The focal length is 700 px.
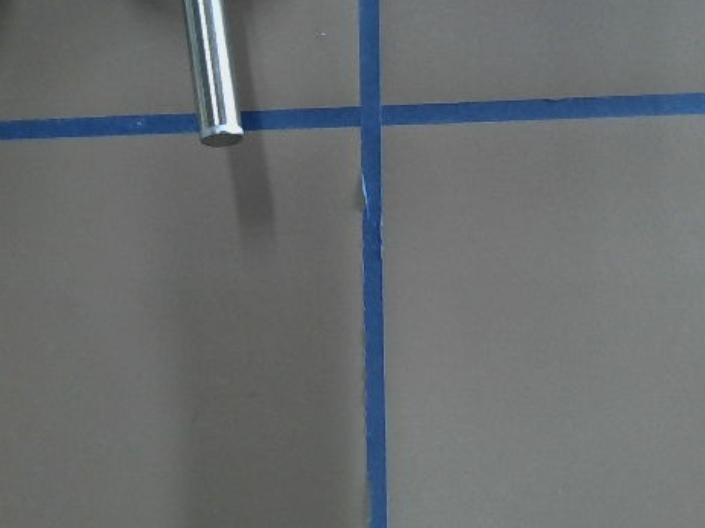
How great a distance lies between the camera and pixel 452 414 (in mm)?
342

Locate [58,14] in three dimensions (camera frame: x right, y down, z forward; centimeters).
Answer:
(-15.0, -12.8, 36.8)

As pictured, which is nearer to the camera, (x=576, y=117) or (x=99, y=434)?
(x=576, y=117)

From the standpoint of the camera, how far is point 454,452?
34.2 centimetres

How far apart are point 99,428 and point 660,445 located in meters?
0.278

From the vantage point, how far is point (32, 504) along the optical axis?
373mm

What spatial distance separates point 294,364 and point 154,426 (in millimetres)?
79

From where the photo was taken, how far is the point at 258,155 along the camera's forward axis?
35.4cm

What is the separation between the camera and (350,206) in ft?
1.140

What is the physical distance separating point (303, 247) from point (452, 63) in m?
0.116

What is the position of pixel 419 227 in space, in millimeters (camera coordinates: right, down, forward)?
(33, -18, 343)

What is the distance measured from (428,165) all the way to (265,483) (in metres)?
0.178

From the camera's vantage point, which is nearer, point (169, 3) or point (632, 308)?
point (632, 308)

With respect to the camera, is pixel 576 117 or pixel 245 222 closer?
pixel 576 117

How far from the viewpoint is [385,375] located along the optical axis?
0.346 metres

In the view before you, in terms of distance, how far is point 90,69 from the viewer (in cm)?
36.6

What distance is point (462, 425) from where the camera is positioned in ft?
1.119

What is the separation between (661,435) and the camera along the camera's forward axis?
1.075 ft

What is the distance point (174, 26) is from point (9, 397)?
0.685 ft

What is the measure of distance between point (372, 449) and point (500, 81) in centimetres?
19.0

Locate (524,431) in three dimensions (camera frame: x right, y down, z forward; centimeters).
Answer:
(8.3, 8.1, 33.7)
